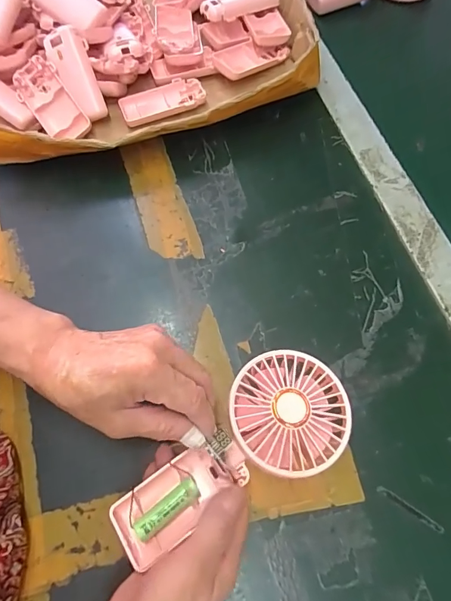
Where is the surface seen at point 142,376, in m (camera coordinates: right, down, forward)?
(-0.049, 0.044, 0.237)

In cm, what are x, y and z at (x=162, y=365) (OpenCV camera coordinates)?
(-3.9, 3.9, 24.5)

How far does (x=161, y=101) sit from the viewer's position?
438 mm

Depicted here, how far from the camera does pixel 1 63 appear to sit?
0.414 m

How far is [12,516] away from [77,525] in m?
0.046

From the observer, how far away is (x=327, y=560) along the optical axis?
30.4 cm

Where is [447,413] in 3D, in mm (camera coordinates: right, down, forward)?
(181, 90, 341)

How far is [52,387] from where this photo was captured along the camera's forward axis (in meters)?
0.250

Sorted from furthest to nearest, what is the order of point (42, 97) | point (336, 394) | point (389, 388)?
1. point (42, 97)
2. point (389, 388)
3. point (336, 394)

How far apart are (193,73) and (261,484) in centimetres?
43.4

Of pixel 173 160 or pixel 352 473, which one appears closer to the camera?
pixel 352 473

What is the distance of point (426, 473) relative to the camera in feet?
1.072

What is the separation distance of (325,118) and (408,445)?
0.344 meters

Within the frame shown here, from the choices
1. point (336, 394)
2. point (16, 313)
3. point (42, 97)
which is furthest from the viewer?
point (42, 97)

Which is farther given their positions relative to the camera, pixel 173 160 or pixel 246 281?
pixel 173 160

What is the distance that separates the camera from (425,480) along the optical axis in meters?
0.325

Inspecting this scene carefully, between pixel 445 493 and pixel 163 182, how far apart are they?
1.222 feet

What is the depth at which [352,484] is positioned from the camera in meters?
0.320

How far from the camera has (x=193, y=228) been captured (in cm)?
39.8

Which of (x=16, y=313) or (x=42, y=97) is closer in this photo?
(x=16, y=313)

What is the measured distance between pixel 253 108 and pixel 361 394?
323 millimetres

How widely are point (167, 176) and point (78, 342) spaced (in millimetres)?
228

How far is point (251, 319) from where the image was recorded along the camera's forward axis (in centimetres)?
36.6
